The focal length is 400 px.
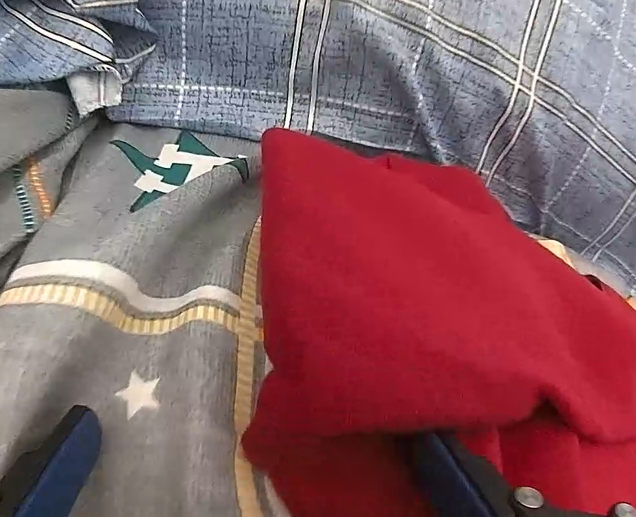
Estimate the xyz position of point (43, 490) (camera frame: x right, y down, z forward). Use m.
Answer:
(-0.058, 0.049, 0.059)

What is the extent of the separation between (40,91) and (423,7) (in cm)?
23.0

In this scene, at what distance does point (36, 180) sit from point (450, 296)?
18.6cm

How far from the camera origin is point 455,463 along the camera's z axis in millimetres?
82

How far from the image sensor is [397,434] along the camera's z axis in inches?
4.08

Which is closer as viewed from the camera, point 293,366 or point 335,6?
point 293,366

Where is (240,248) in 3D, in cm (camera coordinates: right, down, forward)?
(-3.2, -0.4, 16.5)

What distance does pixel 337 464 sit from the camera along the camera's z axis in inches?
3.95

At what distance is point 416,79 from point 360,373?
0.201 m

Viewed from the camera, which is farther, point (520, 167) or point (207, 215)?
point (520, 167)

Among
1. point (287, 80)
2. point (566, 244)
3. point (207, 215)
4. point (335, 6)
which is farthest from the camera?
point (566, 244)

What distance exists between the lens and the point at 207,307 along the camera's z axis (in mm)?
140

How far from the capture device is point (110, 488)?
3.51 inches

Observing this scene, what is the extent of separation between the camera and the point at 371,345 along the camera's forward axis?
4.06 inches

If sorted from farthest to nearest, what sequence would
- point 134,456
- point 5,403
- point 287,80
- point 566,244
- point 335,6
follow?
1. point 566,244
2. point 287,80
3. point 335,6
4. point 134,456
5. point 5,403

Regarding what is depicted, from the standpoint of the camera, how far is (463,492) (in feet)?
0.244

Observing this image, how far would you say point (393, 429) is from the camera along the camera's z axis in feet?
0.312

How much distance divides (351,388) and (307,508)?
0.123ft

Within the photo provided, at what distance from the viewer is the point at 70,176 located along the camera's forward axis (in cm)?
18.0

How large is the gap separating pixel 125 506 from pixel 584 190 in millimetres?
349

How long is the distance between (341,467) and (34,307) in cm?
10.2

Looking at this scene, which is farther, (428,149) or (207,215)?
(428,149)

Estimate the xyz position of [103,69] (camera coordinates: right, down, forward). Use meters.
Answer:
(-0.117, -0.115, 0.188)
